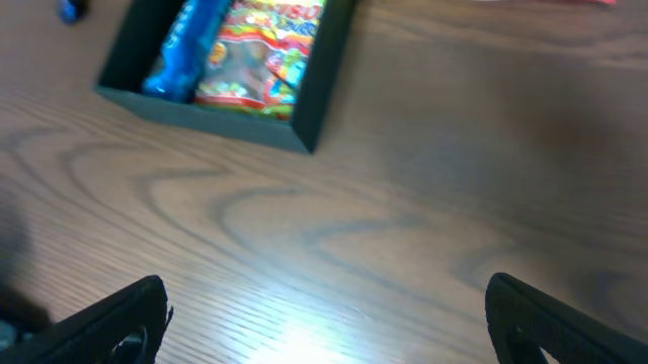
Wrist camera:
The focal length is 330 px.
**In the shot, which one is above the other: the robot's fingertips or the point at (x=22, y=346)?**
the robot's fingertips

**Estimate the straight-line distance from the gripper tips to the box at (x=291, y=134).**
19.2 cm

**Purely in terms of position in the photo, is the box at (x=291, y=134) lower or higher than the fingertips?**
higher

